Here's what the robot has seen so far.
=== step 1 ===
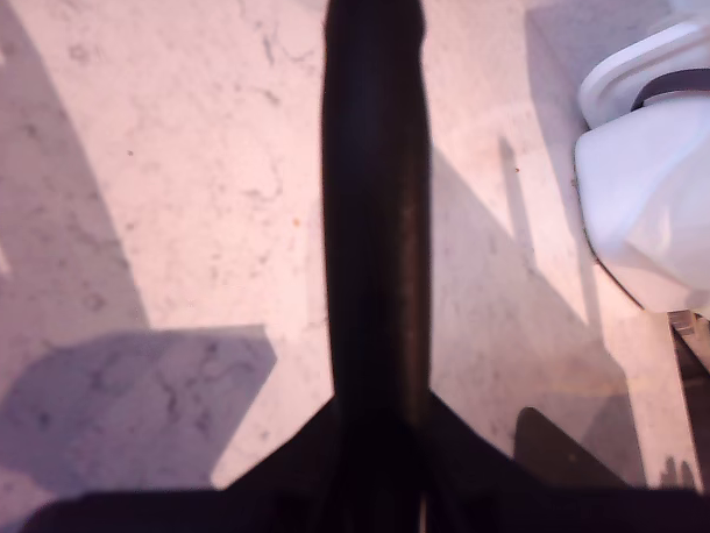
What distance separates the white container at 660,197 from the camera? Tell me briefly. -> Approximately 0.389 meters.
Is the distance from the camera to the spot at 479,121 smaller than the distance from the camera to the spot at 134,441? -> no
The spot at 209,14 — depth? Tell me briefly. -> It's about 0.171 meters away.
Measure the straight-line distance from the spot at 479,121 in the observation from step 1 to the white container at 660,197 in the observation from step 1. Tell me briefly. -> Estimated: 0.168 meters.
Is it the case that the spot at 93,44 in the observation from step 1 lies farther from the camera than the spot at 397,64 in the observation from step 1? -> yes
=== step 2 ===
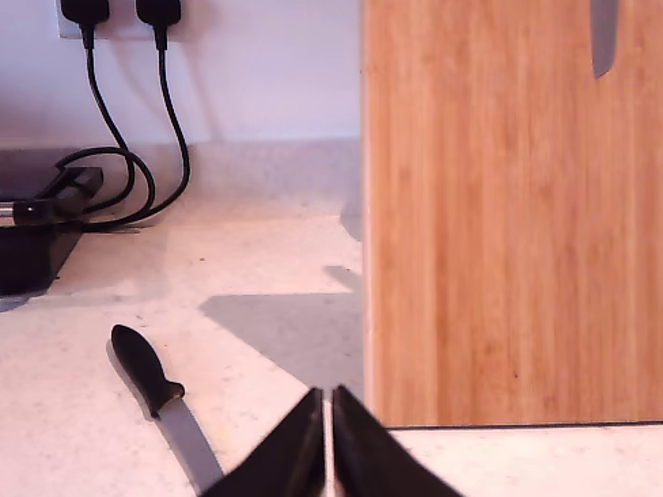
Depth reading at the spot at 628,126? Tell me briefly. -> I'd estimate 0.373 meters.
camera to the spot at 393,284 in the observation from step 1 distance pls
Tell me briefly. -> I'd say 0.078 meters.
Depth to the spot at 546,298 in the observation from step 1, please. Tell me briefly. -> The spot at 546,298 in the observation from step 1 sits about 0.335 meters away.
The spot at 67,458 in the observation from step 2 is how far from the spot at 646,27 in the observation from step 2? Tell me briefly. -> It's about 0.413 meters.
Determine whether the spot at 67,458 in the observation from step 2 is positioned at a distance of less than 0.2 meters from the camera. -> no
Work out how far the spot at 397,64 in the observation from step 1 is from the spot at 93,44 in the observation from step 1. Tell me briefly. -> The distance is about 0.099 meters.
